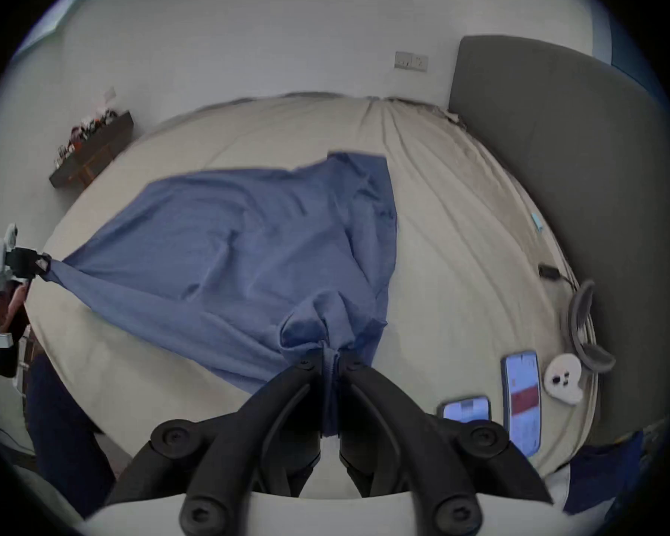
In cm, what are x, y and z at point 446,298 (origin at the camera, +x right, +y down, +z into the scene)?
(15.4, 4.2, 26.7)

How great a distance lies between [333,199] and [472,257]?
251mm

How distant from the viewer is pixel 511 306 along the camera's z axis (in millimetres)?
257

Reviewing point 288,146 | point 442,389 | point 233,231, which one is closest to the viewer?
point 442,389

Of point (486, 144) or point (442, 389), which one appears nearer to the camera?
point (442, 389)

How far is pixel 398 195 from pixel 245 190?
0.293m

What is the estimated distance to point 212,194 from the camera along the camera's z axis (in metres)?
0.364

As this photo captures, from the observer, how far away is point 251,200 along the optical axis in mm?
345

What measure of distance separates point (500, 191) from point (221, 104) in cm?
150.6

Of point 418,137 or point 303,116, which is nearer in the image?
point 418,137

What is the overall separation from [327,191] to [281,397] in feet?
1.079

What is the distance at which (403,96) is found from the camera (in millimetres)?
887

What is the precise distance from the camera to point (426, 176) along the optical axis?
17.03 inches

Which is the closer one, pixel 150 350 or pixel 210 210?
pixel 150 350

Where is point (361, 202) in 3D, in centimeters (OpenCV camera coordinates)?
(4.3, -10.5, 32.8)

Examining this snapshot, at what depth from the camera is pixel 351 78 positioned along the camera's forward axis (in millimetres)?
844

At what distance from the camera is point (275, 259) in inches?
10.38

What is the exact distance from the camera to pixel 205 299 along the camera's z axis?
0.233 metres

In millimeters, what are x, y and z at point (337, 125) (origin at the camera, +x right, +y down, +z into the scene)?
(11, -479, 608)

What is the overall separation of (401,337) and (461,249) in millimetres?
188

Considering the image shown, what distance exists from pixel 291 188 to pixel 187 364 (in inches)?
12.67

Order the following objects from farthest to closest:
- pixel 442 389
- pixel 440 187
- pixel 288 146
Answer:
pixel 288 146 > pixel 440 187 > pixel 442 389

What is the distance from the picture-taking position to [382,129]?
593mm
